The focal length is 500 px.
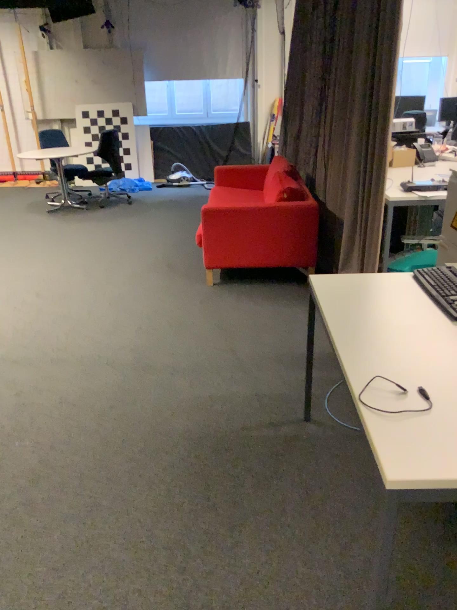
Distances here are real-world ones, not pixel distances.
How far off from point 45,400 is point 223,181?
2.87 metres

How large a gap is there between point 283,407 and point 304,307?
118 cm

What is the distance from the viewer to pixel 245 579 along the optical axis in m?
1.63

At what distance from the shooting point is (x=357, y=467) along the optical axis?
2.07 m

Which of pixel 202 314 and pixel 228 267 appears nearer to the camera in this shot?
pixel 202 314

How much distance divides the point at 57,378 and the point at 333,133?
8.50 feet

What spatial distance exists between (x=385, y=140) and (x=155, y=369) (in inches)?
74.2

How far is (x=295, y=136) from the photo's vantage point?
414 cm

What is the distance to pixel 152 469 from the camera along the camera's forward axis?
2098 millimetres

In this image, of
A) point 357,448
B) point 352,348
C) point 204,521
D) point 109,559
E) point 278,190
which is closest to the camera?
point 352,348

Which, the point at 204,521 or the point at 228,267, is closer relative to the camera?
the point at 204,521

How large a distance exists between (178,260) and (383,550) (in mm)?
3752

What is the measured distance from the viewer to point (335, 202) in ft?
12.6

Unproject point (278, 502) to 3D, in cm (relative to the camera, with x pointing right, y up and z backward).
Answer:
(19, -77, -191)

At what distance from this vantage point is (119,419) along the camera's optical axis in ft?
7.95

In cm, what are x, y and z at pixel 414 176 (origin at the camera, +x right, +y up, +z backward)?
(142, 93, -384)

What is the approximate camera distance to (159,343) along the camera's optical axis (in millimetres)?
3127

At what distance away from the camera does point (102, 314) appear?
354cm

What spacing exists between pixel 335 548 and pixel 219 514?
1.41ft

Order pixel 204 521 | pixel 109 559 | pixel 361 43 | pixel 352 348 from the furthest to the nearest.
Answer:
pixel 361 43
pixel 204 521
pixel 109 559
pixel 352 348

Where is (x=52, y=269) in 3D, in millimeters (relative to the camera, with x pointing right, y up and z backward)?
(-1546, 256, -4449)

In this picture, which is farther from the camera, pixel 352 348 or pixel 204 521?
pixel 204 521

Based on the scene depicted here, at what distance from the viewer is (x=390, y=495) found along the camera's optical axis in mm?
1064
